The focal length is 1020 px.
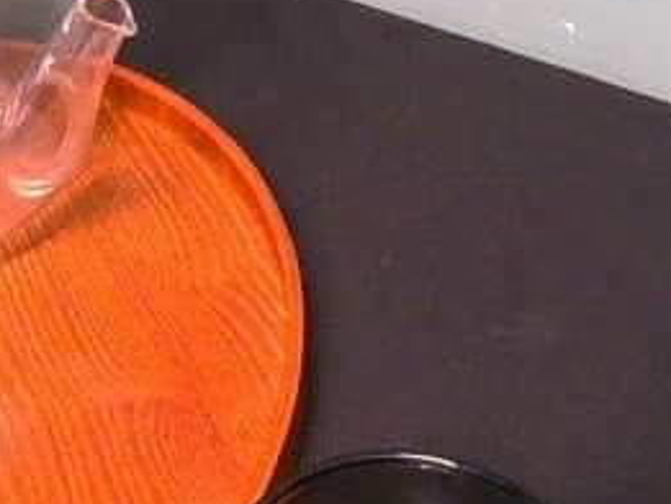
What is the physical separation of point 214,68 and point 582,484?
9.39 inches

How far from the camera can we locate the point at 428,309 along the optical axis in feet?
0.98

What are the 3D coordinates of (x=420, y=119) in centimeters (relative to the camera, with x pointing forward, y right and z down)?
(38.0, 3.2, -4.9)

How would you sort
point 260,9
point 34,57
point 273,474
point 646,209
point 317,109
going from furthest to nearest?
point 260,9
point 317,109
point 646,209
point 34,57
point 273,474

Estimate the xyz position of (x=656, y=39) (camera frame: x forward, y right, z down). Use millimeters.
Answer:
(389, 123, -81)

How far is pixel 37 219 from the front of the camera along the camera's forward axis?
330 millimetres

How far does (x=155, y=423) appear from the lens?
264 mm

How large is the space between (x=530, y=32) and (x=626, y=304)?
0.16 m

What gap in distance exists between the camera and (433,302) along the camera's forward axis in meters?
0.30

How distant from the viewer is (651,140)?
366mm

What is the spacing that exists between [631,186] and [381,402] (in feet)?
0.43

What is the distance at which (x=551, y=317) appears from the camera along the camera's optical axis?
296 mm

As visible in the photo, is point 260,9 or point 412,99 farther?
point 260,9

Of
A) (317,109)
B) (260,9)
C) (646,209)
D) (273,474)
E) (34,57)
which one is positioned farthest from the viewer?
(260,9)

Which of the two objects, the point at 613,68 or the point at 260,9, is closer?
the point at 613,68

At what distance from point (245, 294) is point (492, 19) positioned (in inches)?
7.57

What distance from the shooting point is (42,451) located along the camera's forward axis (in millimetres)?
258

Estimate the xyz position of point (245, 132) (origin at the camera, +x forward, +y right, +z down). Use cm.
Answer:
(37.6, -3.3, -4.4)

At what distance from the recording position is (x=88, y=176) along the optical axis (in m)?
0.35

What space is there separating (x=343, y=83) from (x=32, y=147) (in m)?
0.15

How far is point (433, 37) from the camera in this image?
42.9 cm

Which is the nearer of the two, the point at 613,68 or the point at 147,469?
the point at 147,469

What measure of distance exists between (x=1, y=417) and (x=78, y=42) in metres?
0.10
